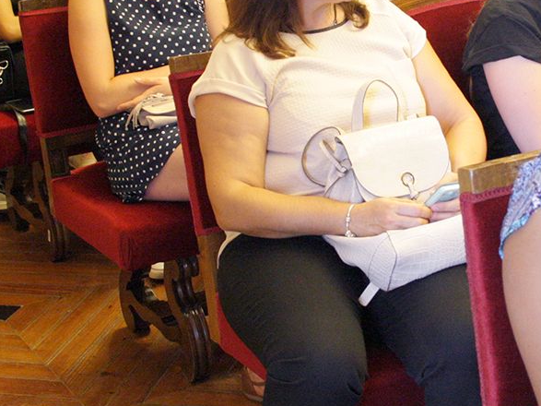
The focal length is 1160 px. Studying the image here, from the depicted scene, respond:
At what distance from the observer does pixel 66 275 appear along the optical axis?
12.3 feet

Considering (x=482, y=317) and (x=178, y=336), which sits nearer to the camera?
(x=482, y=317)

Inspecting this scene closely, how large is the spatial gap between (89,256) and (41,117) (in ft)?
2.58

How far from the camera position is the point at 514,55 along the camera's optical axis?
7.33 ft

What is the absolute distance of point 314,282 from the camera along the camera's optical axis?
208 cm

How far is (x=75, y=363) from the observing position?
10.4ft

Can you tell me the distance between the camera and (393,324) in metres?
2.04

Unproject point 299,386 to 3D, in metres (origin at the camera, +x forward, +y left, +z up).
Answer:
(1.92, -0.05, -0.30)

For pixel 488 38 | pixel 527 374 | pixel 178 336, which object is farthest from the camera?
pixel 178 336

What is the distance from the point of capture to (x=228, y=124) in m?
2.19

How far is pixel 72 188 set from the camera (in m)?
3.18

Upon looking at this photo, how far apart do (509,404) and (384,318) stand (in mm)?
519

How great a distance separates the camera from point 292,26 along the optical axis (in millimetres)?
2257

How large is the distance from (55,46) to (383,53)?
1218 mm

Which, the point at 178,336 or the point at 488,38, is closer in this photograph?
the point at 488,38

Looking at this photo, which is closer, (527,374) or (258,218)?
(527,374)

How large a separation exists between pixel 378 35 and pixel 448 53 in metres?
0.38

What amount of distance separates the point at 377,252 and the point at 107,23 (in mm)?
1325

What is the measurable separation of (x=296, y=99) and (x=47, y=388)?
4.02 feet

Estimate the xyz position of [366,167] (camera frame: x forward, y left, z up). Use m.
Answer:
(2.06, -0.17, 0.06)

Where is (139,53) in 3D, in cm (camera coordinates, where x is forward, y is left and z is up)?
(310, 34, 39)

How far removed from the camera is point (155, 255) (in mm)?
2869

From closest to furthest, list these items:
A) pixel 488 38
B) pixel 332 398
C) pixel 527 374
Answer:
1. pixel 527 374
2. pixel 332 398
3. pixel 488 38
